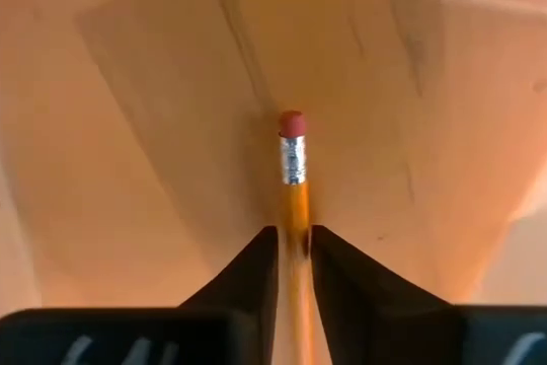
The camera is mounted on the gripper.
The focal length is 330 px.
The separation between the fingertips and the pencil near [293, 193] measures 17 mm.
